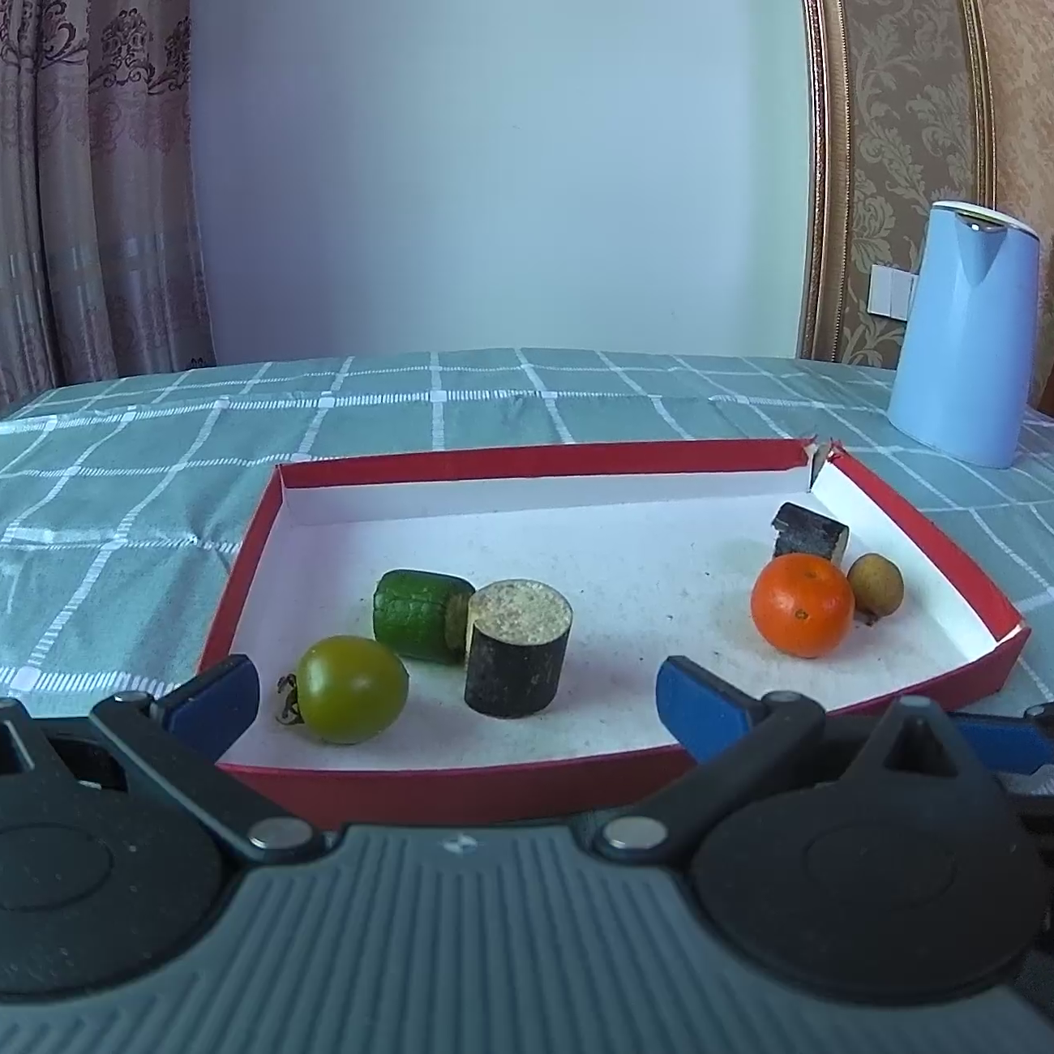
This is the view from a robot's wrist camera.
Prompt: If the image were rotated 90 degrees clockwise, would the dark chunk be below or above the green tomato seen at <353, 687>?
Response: below

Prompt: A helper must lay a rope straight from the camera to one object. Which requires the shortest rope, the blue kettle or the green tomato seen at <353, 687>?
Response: the green tomato

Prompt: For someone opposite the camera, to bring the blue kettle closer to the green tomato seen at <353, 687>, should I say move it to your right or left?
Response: right

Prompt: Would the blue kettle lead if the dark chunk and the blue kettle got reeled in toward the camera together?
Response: no

